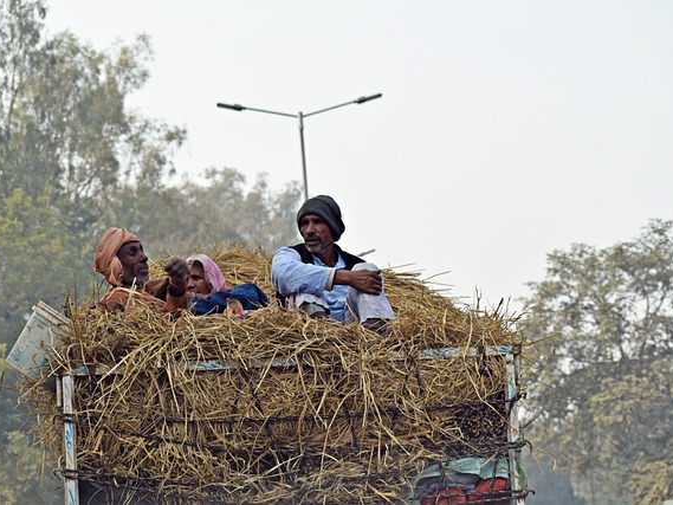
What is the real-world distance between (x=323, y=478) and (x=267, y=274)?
5061 millimetres

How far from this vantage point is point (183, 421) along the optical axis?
402 inches

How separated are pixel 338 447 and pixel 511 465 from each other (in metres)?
0.76

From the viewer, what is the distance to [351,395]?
33.5ft

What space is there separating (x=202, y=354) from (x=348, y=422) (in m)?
0.60

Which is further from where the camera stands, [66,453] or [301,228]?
[301,228]

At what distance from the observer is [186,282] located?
1165 centimetres

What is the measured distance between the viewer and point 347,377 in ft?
33.6

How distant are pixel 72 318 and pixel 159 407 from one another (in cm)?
74

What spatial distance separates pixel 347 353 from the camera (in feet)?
33.7

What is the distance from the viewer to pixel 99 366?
10.5 metres

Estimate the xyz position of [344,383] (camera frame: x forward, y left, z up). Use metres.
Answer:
(10.26, -0.03, -0.49)

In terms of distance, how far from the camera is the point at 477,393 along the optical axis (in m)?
10.5

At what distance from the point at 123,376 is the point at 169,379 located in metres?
0.28

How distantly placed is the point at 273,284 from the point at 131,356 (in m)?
1.37

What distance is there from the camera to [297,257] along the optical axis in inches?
470

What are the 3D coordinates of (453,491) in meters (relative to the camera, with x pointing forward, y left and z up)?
(10.36, -0.44, -0.90)

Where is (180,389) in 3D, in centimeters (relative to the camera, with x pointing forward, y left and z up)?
(1025, 58, -51)

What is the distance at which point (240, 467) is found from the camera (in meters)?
10.1

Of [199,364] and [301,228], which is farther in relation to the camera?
[301,228]
